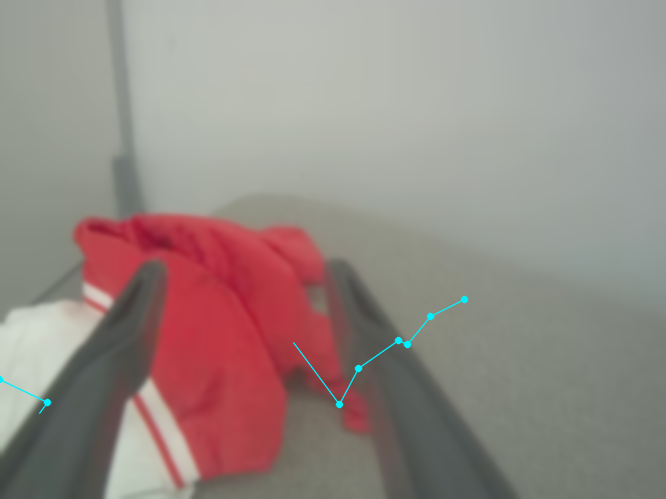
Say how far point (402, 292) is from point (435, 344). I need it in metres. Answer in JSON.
{"value_m": 0.053}
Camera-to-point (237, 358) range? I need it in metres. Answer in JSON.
{"value_m": 0.198}
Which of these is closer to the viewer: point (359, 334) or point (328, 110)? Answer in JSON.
{"value": "point (359, 334)"}
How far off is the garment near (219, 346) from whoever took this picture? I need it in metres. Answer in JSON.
{"value_m": 0.199}
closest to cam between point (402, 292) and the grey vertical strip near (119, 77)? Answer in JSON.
{"value": "point (402, 292)"}
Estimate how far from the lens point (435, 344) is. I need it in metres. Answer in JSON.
{"value_m": 0.310}
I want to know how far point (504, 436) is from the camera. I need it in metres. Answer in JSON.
{"value_m": 0.263}
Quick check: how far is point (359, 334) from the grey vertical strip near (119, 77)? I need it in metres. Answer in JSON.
{"value_m": 0.697}
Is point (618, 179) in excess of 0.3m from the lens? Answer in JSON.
{"value": true}
